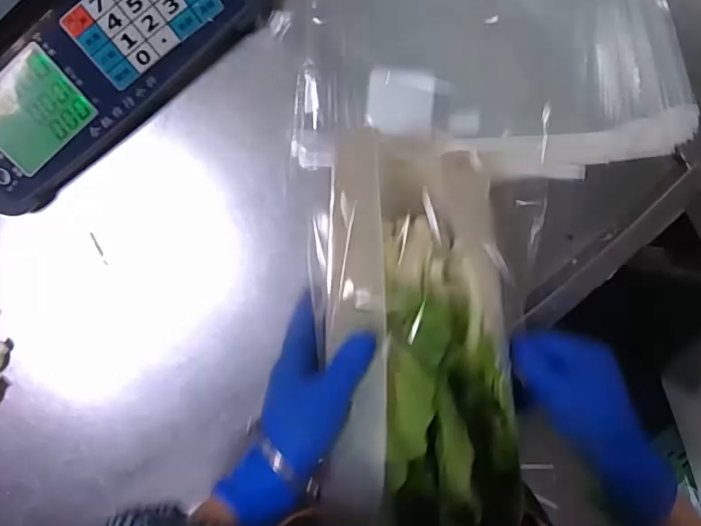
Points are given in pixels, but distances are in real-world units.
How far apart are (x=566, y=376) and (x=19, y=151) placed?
18.19 inches

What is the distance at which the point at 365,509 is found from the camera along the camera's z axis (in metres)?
0.346

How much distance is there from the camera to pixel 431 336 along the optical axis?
14.12 inches

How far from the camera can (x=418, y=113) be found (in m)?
0.446

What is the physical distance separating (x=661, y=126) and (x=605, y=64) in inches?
3.26

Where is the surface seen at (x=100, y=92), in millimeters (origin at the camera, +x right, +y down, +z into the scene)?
(-207, -134, 402)

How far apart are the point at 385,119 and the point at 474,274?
15.4cm

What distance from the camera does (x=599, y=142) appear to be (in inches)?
17.80

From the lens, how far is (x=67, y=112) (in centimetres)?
40.0

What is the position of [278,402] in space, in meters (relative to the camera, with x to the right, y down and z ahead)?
(-0.047, 0.091, 0.349)

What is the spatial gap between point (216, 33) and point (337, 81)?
0.110m

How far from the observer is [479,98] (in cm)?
44.6

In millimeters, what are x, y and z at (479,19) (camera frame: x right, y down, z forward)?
(113, -209, 435)

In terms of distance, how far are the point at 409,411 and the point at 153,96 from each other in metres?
0.321

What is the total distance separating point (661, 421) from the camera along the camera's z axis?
0.721 meters

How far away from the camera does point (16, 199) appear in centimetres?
42.4

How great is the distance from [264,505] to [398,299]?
0.162m

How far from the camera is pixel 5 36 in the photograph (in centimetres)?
33.7
